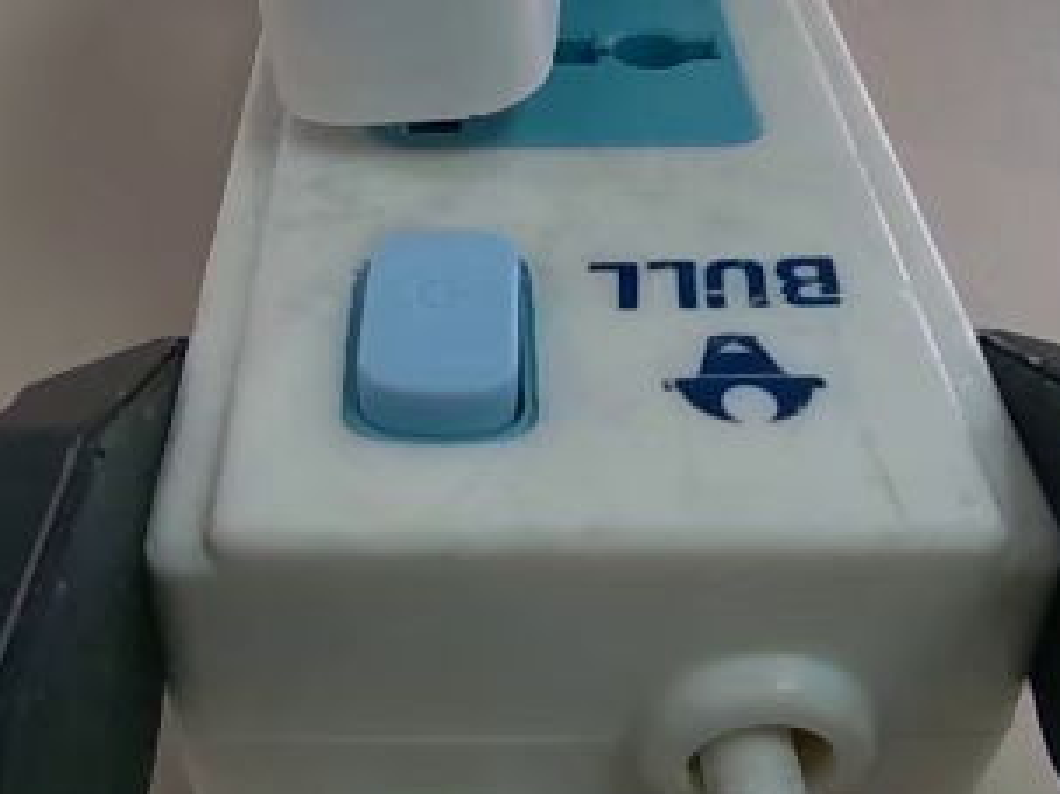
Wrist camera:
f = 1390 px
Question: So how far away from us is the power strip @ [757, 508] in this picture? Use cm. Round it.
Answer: 8 centimeters.

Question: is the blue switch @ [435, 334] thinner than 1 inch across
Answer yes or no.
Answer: Yes.

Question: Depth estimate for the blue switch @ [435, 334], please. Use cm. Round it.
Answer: 9 centimeters.

